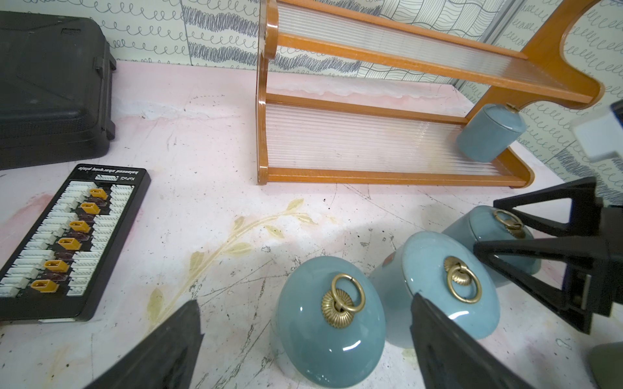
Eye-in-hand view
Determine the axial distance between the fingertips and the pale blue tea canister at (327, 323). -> Approximately 2.2 cm.
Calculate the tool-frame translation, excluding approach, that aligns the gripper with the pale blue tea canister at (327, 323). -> Right: 1.2 cm / down: 4.1 cm.
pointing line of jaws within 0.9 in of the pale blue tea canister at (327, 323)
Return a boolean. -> False
